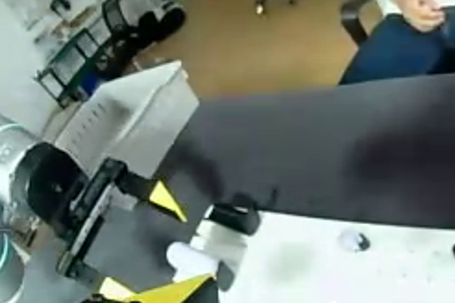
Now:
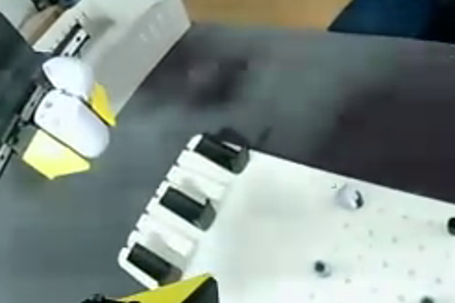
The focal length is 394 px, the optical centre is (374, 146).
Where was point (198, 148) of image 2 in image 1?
[212, 216]
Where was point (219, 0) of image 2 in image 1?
[236, 76]
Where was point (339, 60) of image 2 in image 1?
[342, 110]
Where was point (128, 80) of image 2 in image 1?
[146, 164]
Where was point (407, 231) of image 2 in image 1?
[415, 265]
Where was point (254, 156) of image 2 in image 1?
[264, 216]
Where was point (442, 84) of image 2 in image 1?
[437, 114]
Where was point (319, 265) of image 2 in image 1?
out of view
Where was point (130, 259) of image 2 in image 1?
out of view
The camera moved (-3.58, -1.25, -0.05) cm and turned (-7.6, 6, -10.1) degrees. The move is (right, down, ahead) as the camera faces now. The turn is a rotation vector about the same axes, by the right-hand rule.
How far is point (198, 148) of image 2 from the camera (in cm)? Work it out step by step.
In image 1: (212, 216)
Lens distortion: too large to triangulate
Depth by eye ≈ 34.1 cm
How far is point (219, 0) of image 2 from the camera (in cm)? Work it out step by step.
In image 1: (236, 76)
Lens distortion: too large to triangulate
Depth by eye ≈ 213.4 cm
